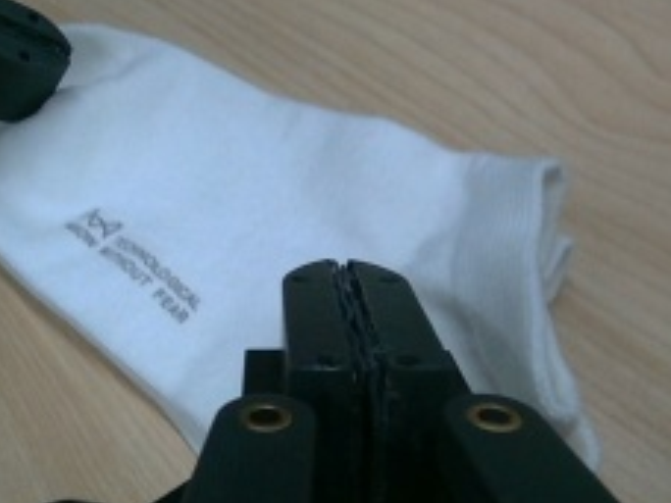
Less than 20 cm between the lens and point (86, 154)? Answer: yep
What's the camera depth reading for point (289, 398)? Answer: ~7.4 cm
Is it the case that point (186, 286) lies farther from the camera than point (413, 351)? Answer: yep
